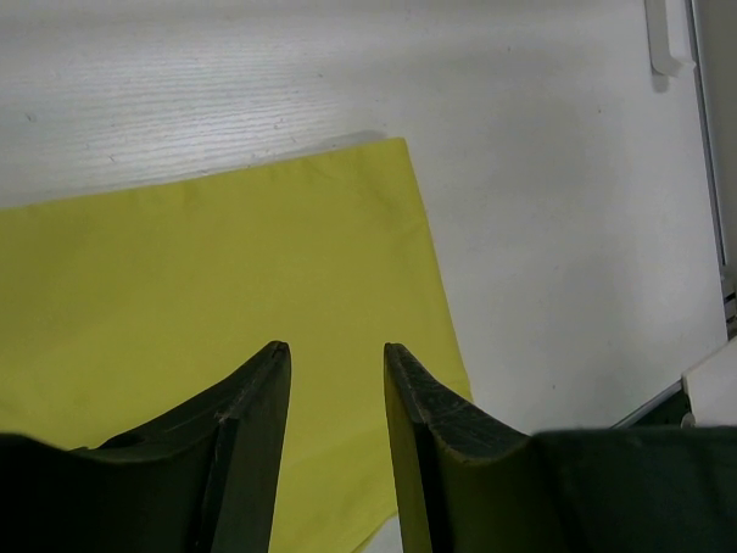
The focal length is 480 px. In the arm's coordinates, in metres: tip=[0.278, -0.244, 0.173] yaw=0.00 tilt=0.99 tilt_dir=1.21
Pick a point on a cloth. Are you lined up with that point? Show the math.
Cloth: at (111, 305)
Spot straight below the gripper: (227, 329)
Offset right in the picture ≈ -0.062 m
Offset up in the picture ≈ 0.015 m
Picture right, in the arm's axes = (cos(yaw), sin(yaw)) = (cos(0.00), sin(0.00)) = (1.000, 0.000)
Picture up, in the arm's axes = (-sin(yaw), cos(yaw)) = (0.000, 1.000)
Move = offset right × picture right + offset up × picture up = -0.062 × (1.000, 0.000) + 0.015 × (0.000, 1.000) = (-0.062, 0.015) m
New position = tip + move = (0.278, -0.244) + (-0.062, 0.015) = (0.216, -0.229) m
Distance to move = √((-0.062)² + 0.015²) = 0.064 m
Lined up (within 0.02 m)? 0.064 ≥ 0.02, so no
